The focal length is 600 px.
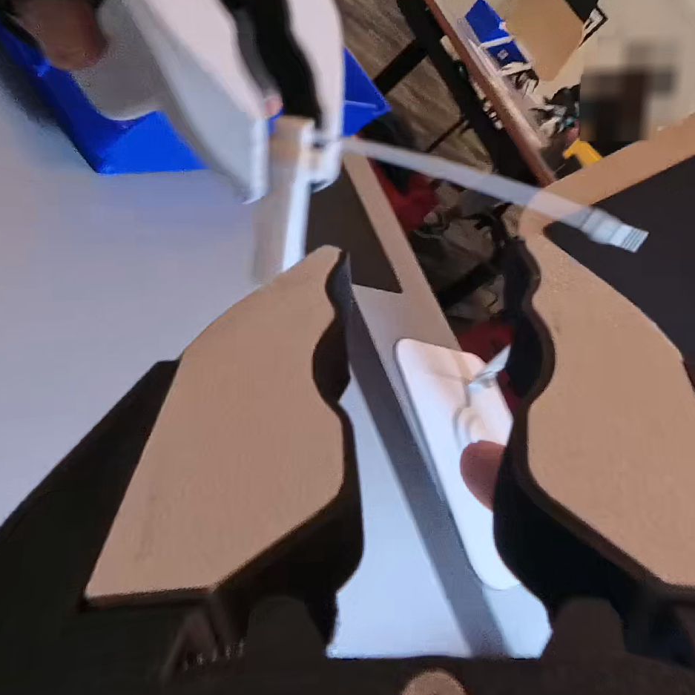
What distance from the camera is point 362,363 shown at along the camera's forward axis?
19.54 inches

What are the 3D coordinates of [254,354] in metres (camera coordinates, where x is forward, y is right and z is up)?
(0.098, -0.014, 0.000)

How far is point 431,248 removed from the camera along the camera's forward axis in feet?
8.816

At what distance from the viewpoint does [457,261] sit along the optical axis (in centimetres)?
285.7

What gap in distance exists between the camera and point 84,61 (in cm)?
16.1

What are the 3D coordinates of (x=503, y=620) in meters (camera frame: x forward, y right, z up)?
(0.455, 0.120, -0.200)

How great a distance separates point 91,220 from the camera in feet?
1.244

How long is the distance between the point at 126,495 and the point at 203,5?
0.124 metres

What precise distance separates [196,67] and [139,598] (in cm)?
12.2

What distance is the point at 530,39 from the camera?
1978 mm

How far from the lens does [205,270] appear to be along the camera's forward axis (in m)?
0.426

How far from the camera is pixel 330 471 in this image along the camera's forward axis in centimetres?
7.8

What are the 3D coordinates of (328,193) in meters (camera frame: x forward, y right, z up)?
(0.617, -0.016, 0.164)

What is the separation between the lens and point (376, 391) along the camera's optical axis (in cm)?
49.3
